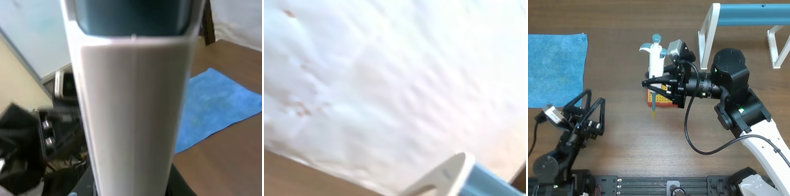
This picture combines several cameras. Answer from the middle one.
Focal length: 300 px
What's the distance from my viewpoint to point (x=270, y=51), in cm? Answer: roughly 58.2 centimeters
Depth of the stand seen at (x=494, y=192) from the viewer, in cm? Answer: roughly 56.4 centimeters
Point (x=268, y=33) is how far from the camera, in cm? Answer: roughly 56.9 centimeters
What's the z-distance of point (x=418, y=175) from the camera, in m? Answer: roughly 0.868 meters
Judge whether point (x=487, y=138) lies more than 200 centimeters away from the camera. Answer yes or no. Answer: no
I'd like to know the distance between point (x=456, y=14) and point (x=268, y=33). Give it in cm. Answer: roughly 39.2 centimeters
